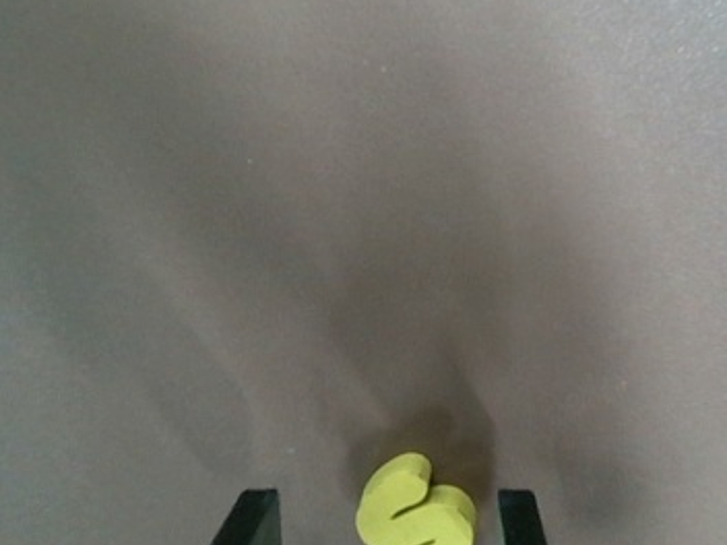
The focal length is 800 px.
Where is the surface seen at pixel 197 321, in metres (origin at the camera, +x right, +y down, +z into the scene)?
(-0.034, 0.010, 0.168)

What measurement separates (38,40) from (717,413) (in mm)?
151

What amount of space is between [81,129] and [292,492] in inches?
3.39

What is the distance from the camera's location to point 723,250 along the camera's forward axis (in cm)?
14.5

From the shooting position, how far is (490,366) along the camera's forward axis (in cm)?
15.9

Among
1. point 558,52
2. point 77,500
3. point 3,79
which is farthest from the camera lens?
point 77,500

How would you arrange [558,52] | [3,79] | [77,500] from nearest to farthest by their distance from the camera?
[558,52] < [3,79] < [77,500]

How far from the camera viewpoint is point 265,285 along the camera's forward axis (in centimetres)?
16.3

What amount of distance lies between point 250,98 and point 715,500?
0.401 feet

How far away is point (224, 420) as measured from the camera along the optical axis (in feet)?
0.568

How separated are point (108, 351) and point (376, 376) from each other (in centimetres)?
5.7

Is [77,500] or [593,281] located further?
[77,500]

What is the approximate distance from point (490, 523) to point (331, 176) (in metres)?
0.080

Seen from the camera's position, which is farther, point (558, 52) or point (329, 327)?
point (329, 327)

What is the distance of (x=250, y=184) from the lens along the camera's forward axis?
0.158m

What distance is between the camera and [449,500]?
16.2 cm

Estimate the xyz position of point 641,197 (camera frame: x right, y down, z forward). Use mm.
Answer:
(52, -14, 145)

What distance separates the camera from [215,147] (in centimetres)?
15.7

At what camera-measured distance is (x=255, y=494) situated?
0.162 meters

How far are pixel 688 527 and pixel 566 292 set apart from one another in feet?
0.185

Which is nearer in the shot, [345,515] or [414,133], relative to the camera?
[414,133]

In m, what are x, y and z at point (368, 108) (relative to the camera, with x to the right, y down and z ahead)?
(0.001, -0.031, 0.150)

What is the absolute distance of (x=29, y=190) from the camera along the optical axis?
0.546 ft
